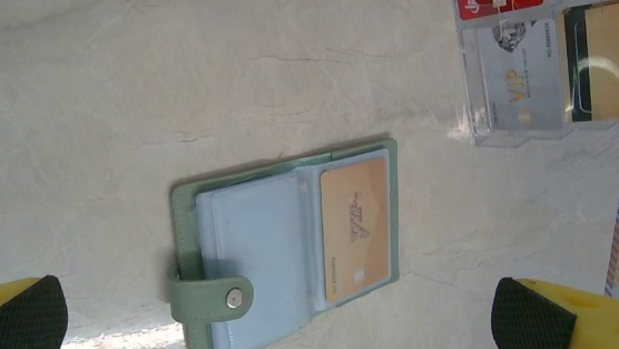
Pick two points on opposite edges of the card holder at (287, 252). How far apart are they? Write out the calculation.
Real span ~ 10.0 cm
Edges: (269, 162), (304, 324)
Span in the image = sqrt((304 - 269)**2 + (324 - 162)**2) = 166 px
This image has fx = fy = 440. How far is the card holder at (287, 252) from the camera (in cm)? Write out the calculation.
Distance from the camera = focal length * real span / span in the image = 440 * 10.0 / 166 = 26.5 cm
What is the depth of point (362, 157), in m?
0.281
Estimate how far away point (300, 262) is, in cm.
25.3
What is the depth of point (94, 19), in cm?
19.0
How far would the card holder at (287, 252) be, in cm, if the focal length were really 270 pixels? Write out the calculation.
Distance from the camera = focal length * real span / span in the image = 270 * 10.0 / 166 = 16.3 cm
